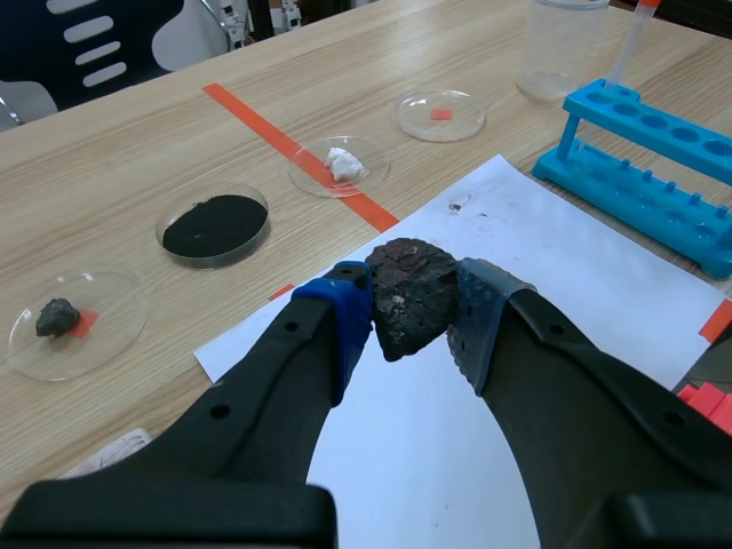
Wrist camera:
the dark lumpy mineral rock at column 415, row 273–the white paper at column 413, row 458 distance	13.8 cm
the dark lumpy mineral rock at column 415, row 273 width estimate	2.7 cm
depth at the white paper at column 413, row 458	24.2 cm
